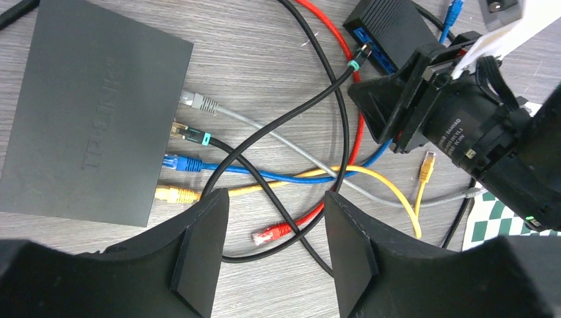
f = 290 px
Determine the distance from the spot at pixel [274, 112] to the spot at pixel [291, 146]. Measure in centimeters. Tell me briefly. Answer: Approximately 3.9 cm.
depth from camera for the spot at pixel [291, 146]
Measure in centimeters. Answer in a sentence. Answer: It's about 29.6 cm away.
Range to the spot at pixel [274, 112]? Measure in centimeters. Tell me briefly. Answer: Around 29.6 cm.
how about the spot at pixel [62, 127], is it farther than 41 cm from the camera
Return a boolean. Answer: false
